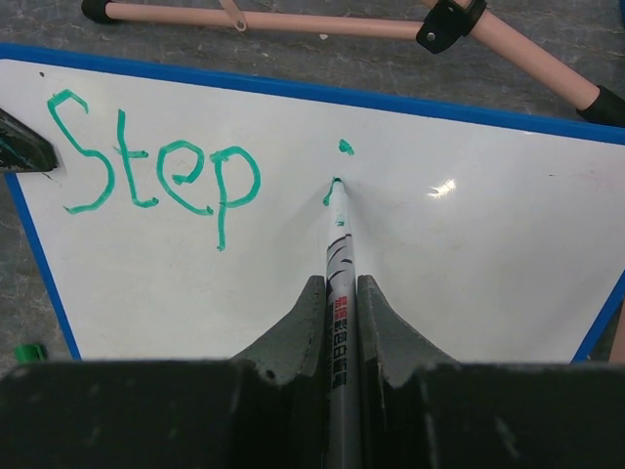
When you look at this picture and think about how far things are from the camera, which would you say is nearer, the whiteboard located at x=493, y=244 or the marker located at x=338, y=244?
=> The marker
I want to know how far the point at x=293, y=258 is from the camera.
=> 8.2 inches
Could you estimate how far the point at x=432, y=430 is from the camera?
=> 1.1 inches
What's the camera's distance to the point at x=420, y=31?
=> 11.8 inches
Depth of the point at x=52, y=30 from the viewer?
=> 15.9 inches
